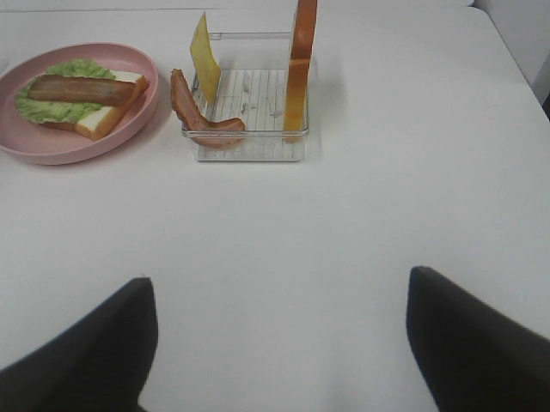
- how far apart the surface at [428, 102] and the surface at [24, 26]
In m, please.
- 0.607 m
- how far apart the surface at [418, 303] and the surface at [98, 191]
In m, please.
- 0.413 m
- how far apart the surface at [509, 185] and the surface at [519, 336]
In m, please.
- 0.414 m
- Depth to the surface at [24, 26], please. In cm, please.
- 66.7 cm
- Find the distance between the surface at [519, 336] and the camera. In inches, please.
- 3.2 in
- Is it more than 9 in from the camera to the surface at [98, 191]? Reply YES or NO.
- YES
